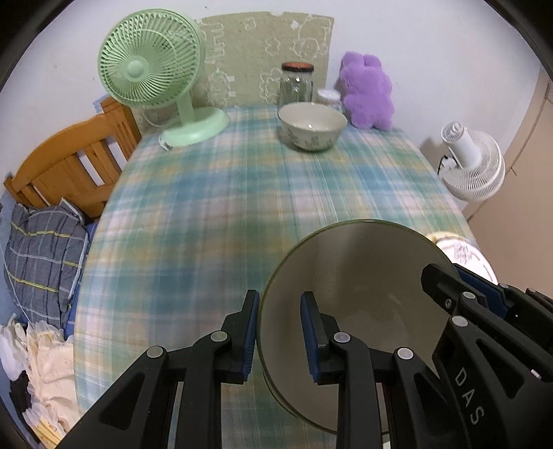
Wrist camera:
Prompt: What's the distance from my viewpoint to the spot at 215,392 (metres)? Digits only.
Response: 0.050

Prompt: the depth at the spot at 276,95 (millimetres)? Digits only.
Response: 478

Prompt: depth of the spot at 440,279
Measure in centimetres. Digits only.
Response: 9.0

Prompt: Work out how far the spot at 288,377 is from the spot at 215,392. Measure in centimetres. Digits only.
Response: 5.8

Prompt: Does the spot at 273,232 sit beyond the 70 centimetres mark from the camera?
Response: No

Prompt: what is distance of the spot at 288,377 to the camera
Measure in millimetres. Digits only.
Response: 95

